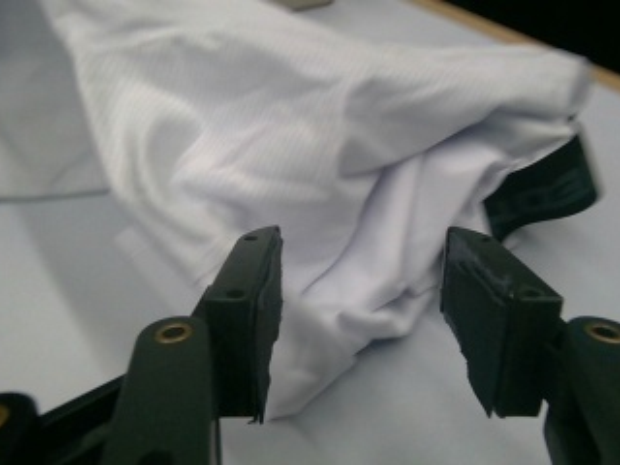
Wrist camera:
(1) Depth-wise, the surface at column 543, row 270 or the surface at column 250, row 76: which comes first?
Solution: the surface at column 250, row 76
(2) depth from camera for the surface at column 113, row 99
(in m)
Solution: 0.151 m
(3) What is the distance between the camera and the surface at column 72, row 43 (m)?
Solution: 0.159 m
